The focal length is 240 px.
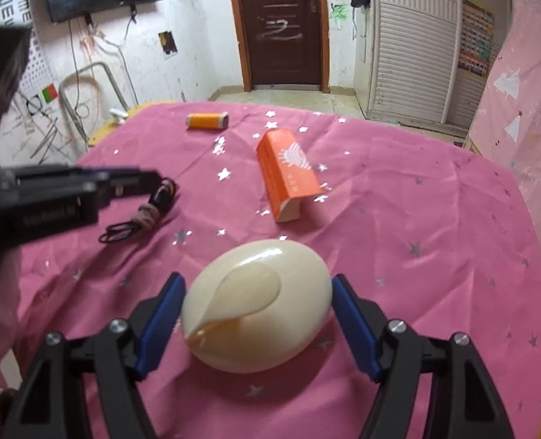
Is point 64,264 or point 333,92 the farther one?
point 333,92

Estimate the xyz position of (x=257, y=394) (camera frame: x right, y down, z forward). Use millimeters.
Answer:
(-5, 86, 97)

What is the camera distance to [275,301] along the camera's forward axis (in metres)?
0.09

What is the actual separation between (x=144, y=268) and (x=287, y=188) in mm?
112

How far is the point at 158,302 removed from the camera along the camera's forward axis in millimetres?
84

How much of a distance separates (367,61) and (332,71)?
64.4cm

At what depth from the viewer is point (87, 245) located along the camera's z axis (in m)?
0.16

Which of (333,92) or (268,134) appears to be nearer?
(268,134)

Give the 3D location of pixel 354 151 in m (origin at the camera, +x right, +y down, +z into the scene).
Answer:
(0.083, -0.067, 0.224)

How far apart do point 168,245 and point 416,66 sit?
2088mm

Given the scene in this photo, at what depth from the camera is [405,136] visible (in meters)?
0.24

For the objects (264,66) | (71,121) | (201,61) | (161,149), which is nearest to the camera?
(161,149)

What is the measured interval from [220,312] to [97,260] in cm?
13.1

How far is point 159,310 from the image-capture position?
0.08 m

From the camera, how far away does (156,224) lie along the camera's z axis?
17.5cm

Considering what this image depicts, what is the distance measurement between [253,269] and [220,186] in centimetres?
11.5

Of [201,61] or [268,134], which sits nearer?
[268,134]

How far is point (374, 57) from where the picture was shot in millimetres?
1408

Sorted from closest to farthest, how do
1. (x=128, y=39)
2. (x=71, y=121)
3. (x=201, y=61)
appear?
1. (x=71, y=121)
2. (x=128, y=39)
3. (x=201, y=61)

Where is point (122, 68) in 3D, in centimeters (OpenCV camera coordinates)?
(-81.3, -85.0, 98.2)

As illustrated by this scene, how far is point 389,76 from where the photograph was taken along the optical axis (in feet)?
4.91

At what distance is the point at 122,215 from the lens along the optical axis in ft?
0.60

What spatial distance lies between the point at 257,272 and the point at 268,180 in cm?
10.6
